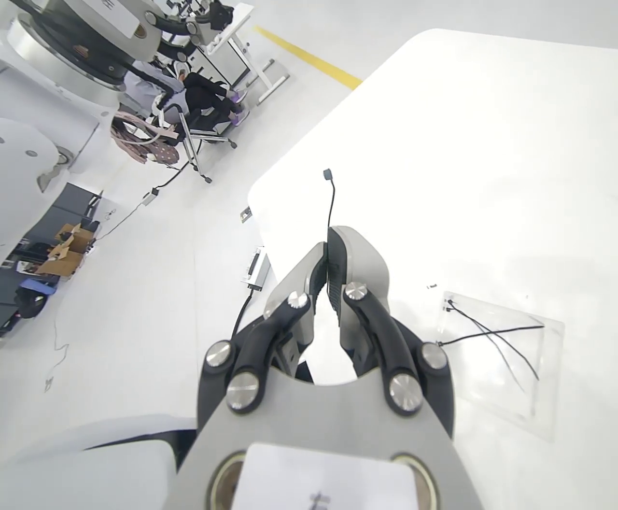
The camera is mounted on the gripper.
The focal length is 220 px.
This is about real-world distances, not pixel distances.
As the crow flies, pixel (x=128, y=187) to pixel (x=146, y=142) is 243.0 cm.
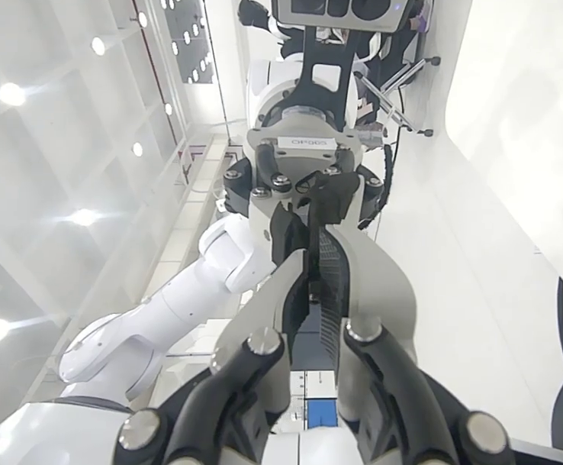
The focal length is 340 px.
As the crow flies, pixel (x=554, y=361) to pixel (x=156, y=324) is 140.8 cm.
